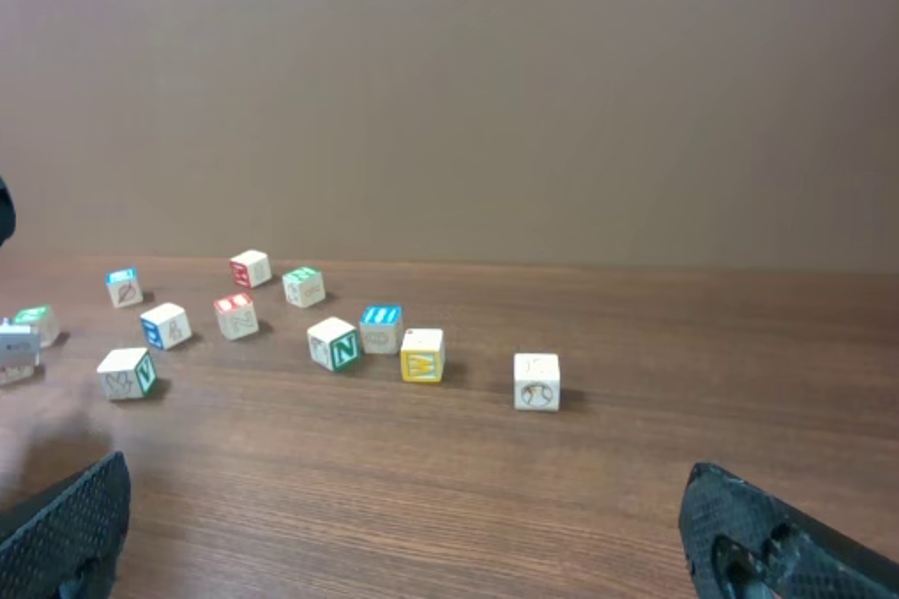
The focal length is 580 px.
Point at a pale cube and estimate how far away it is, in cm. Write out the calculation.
Pixel: (536, 366)
Endpoints: (536, 354), (536, 409)
Size in pixels = 409 - 354 = 55 px
True size ≈ 3.8 cm
Distance from the camera = focal length · true size / size in pixels = 580 · 3.8 / 55 = 40.1 cm
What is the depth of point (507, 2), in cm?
53.0
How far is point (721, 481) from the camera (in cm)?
8.4
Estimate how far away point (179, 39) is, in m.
0.625
